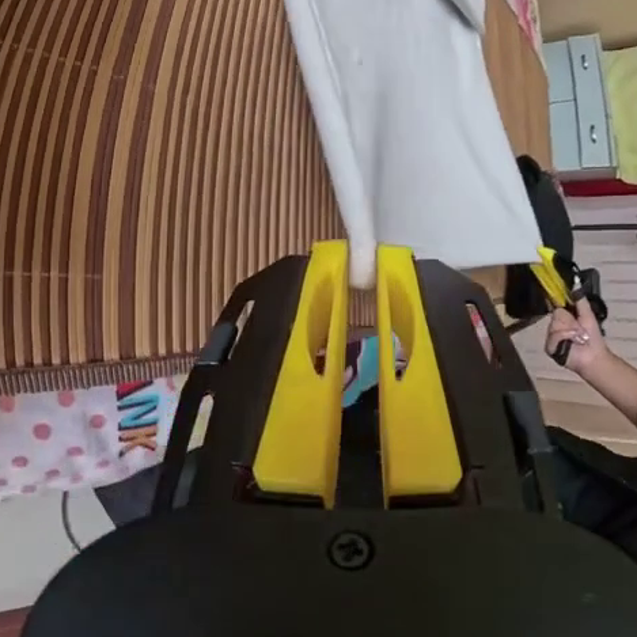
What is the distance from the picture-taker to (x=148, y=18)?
0.552 ft

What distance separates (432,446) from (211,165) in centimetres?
21.4

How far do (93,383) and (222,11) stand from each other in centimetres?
24.3

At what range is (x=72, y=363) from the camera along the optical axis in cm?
17.9

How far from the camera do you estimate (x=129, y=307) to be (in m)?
0.200

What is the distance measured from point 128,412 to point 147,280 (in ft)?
0.250

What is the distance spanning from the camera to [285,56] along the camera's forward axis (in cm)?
25.3

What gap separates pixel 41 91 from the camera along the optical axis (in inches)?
5.49

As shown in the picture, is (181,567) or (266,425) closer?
(181,567)

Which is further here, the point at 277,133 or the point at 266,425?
the point at 277,133

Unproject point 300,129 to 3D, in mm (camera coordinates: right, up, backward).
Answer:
(-17, 146, -277)

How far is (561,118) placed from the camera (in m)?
1.808

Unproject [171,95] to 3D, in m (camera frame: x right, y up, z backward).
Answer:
(-0.092, 0.127, -0.195)

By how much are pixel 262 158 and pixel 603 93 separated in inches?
99.91

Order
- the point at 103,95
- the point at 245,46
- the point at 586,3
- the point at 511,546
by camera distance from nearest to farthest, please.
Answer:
the point at 511,546, the point at 103,95, the point at 245,46, the point at 586,3

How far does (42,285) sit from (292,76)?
23.1 centimetres

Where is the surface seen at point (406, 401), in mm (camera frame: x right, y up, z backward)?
(18, -18, -78)

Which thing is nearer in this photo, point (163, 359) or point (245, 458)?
point (245, 458)

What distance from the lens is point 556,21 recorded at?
63.18 inches

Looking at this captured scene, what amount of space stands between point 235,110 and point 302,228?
0.335 feet

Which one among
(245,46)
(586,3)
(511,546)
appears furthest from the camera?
(586,3)

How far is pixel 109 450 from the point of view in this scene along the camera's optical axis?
207mm

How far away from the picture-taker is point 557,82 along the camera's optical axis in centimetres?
178.1
